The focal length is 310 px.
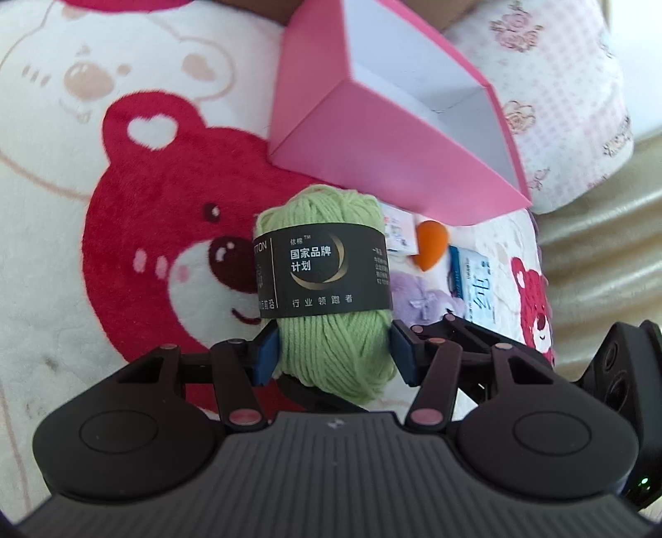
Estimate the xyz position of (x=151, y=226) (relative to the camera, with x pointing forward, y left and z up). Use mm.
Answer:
(168, 114, 17)

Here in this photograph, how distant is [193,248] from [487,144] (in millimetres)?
381

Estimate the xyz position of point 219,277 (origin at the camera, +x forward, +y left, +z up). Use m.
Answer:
(0.189, 0.074, -0.015)

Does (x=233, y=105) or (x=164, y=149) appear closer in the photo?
(x=164, y=149)

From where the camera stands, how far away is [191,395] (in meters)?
0.152

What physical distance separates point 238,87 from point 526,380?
28.2cm

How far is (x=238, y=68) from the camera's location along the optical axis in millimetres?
237

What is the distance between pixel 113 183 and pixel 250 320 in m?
0.130

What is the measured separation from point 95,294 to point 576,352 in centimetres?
99.7

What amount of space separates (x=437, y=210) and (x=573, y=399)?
0.295 m

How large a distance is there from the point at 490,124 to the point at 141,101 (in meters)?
0.413

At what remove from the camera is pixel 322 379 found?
131mm

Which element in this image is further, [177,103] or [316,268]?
[177,103]

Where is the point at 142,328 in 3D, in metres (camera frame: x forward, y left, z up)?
(0.149, 0.110, -0.043)

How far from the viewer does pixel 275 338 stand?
13.0 centimetres

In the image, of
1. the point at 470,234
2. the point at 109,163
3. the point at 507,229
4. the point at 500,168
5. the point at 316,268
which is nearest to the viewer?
the point at 316,268

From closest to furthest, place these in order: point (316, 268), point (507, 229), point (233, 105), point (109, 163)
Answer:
point (316, 268) < point (109, 163) < point (233, 105) < point (507, 229)

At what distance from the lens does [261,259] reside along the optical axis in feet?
0.480

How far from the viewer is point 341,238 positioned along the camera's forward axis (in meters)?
0.141

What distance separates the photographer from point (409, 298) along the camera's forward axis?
255 mm

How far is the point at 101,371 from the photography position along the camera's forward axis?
127mm

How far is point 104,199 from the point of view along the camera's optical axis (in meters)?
0.152

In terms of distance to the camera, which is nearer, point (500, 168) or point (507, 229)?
point (500, 168)
